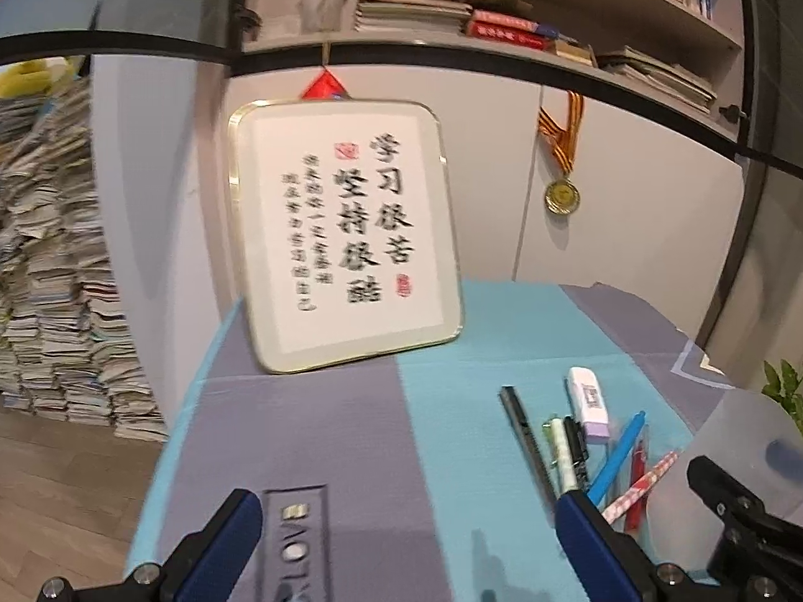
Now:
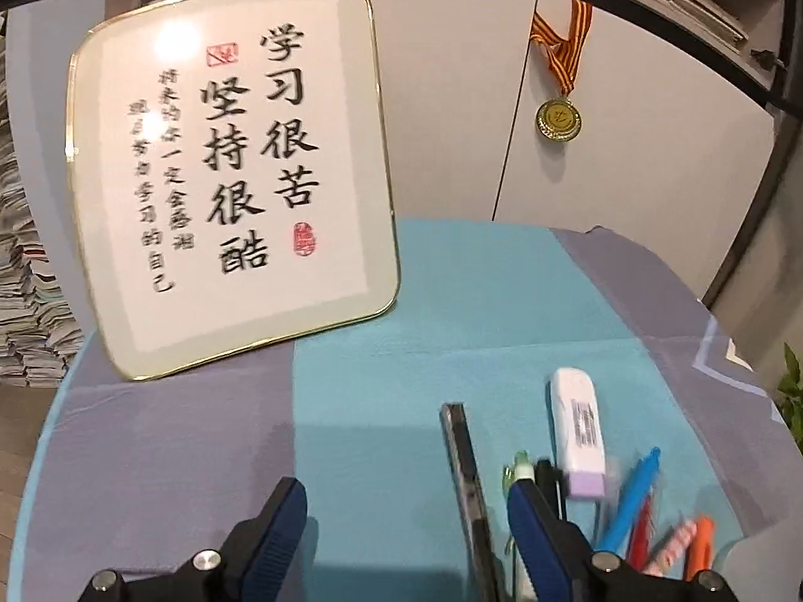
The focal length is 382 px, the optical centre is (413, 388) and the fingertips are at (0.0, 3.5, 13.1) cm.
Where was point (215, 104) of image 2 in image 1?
[344, 186]
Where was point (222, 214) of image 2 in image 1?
[351, 263]
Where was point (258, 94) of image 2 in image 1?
[373, 184]
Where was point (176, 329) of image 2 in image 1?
[312, 338]
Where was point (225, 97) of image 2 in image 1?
[351, 182]
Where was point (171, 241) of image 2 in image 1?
[314, 276]
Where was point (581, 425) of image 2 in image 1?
[589, 397]
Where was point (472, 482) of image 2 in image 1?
[525, 427]
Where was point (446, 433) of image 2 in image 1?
[504, 402]
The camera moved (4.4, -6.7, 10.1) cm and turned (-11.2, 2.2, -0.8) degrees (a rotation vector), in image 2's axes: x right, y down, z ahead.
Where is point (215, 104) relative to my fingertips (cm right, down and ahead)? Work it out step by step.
Match in image 1: (344, 186)
Lens distortion: too large to triangulate
Estimated depth ~ 14.5 cm
Right of the camera ~ -10.9 cm
Down from the camera ~ -15.7 cm
Offset = (right, down, depth) - fingertips = (-10.9, -15.7, 14.5) - (0.0, 3.5, 13.1) = (-10.9, -19.2, 1.4) cm
If I closed now, would that point be between the fingertips? no
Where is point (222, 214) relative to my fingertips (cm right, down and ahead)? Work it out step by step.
Match in image 1: (351, 263)
Lens distortion: too large to triangulate
Estimated depth ~ 17.5 cm
Right of the camera ~ -10.5 cm
Down from the camera ~ -9.5 cm
Offset = (right, down, depth) - fingertips = (-10.5, -9.5, 17.5) - (0.0, 3.5, 13.1) = (-10.5, -13.0, 4.4) cm
If I closed now, would that point be between the fingertips? no
